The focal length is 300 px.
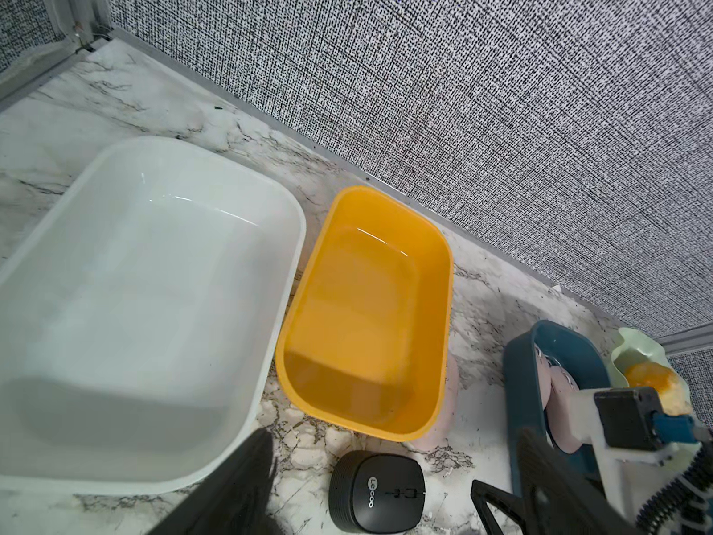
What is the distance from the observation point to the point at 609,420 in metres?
0.171

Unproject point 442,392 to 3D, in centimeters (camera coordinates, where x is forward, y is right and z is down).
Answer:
(27.8, 8.4, 11.2)

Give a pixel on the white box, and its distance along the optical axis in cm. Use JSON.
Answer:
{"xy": [137, 302], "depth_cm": 27.5}

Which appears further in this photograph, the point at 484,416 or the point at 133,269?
the point at 484,416

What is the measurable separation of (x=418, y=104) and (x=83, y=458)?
1.503ft

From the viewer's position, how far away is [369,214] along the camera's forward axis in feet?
1.239

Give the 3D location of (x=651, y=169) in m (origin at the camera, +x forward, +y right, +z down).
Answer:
(0.374, 0.410, -0.128)

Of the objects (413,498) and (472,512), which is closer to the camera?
(413,498)

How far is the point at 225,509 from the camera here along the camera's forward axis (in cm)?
7.4

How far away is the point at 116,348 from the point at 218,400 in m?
0.086

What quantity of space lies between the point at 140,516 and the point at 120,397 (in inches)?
3.07

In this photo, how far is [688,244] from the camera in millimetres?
441

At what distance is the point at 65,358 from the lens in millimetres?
243

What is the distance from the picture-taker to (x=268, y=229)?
1.129 ft

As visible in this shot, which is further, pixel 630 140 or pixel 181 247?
pixel 630 140

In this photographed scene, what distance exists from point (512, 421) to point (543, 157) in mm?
343

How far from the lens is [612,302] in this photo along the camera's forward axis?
57.9cm

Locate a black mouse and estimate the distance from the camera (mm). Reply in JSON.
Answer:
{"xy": [374, 491], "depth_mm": 251}

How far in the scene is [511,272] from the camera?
500 millimetres
